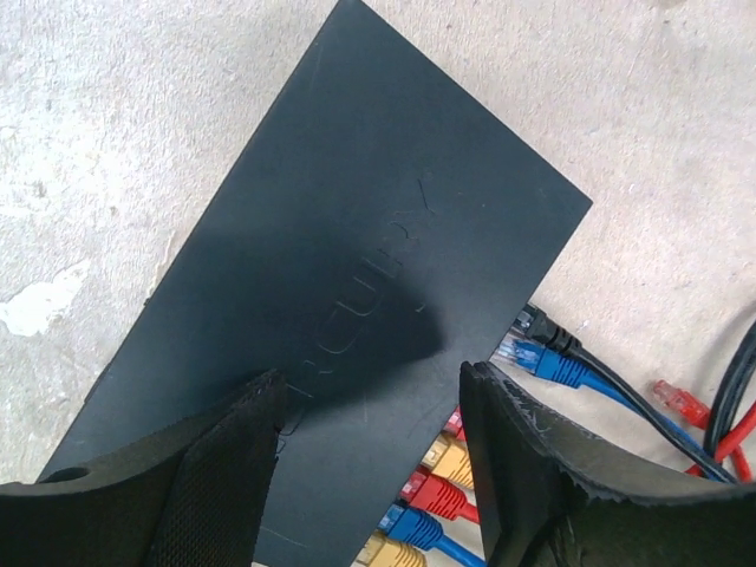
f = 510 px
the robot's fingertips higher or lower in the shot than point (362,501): higher
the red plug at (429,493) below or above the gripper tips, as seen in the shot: below
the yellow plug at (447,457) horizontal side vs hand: right
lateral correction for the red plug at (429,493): right
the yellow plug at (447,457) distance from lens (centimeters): 18
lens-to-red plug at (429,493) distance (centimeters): 18
